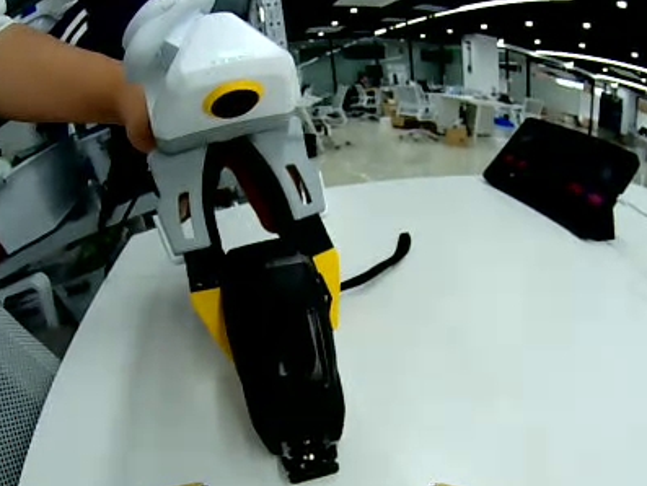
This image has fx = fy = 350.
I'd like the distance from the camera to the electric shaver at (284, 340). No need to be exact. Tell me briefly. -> Looks like 132 millimeters.
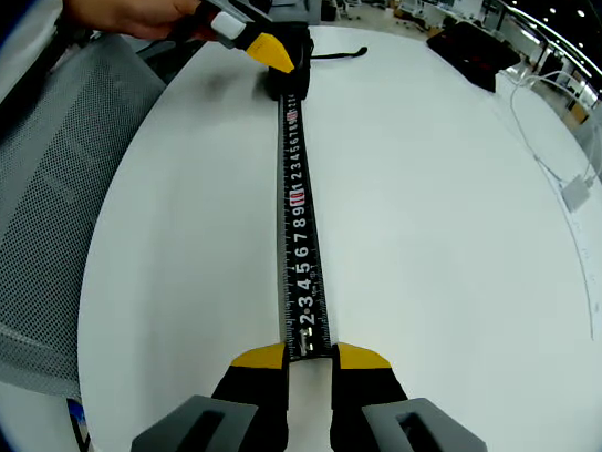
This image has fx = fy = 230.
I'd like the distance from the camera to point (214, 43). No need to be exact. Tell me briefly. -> Looks like 375 millimeters.
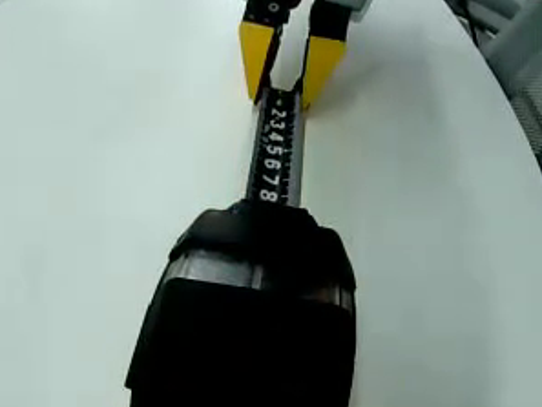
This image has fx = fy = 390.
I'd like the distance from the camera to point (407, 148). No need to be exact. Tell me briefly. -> Looks like 233 millimeters.
